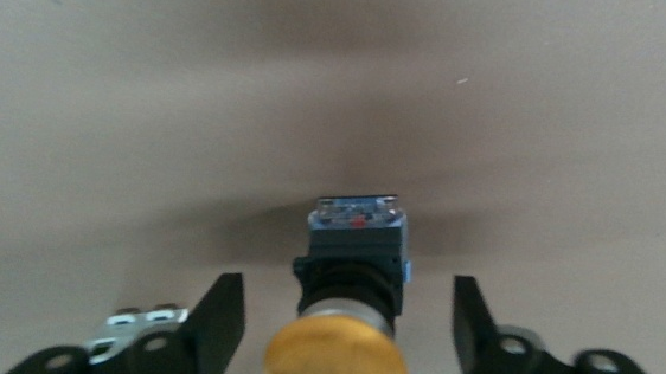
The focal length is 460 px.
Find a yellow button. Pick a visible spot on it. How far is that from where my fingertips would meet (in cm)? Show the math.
Where the fingertips would meet: pixel (352, 296), depth: about 16.4 cm
Yellow button: pixel (327, 363), depth: about 11.5 cm
Ahead = object depth - fingertip depth = 11.5 - 16.4 = -4.9 cm
Right of the fingertips: about -0.3 cm
Down from the fingertips: about 0.0 cm
Distance = sqrt(ahead^2 + right^2 + down^2) = sqrt((-4.9)^2 + (-0.3)^2 + 0.0^2) = 4.9 cm
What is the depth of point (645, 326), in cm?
21.4
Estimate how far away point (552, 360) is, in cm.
11.3
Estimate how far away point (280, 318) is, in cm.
20.5
